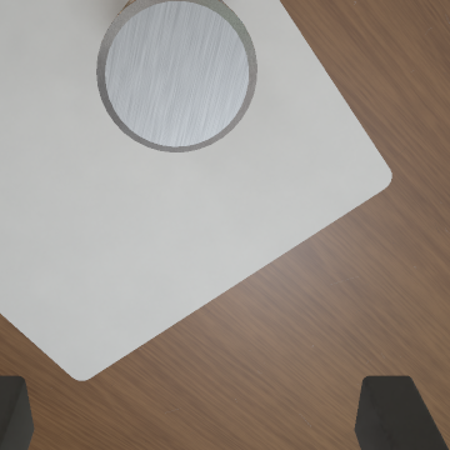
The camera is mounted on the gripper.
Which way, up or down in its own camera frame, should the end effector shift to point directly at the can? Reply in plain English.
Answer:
That's a move up.
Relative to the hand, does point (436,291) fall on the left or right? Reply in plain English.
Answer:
Right for point (436,291).
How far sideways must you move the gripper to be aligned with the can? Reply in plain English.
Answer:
From here, 0.5 cm left.
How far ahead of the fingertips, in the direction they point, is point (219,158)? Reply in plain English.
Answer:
Estimated 27.7 cm.
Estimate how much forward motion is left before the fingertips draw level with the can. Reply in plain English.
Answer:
15.4 cm in the pointing direction.
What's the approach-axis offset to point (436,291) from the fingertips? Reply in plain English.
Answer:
That'd be 28.2 cm.
